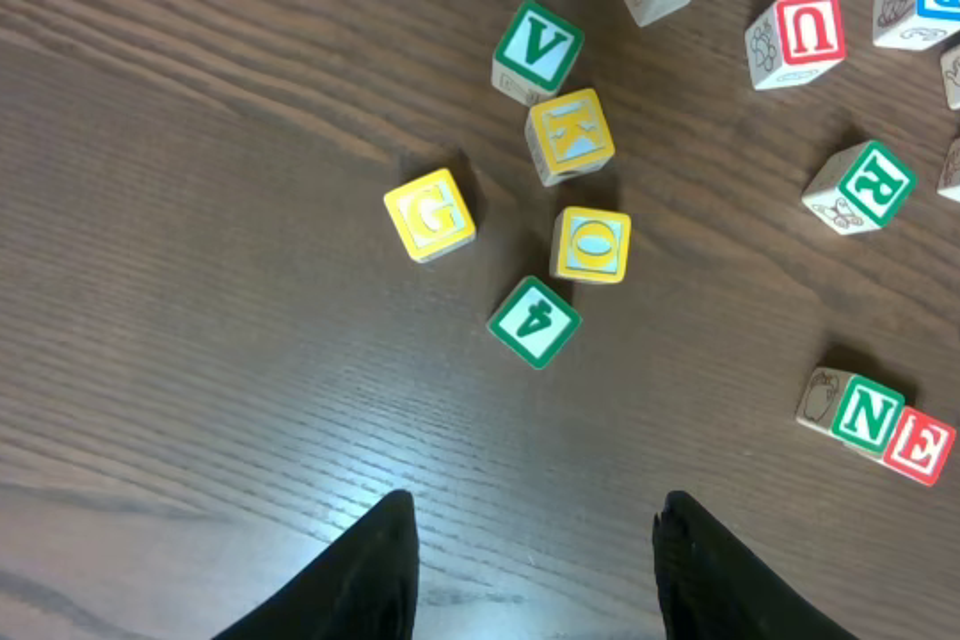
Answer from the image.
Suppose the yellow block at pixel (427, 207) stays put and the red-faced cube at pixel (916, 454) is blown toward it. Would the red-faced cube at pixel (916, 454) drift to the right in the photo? no
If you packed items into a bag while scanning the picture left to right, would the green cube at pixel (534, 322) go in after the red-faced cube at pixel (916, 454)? no
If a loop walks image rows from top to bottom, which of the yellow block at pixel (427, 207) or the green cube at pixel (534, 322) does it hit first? the yellow block
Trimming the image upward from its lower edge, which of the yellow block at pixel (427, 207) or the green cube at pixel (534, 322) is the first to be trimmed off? the green cube
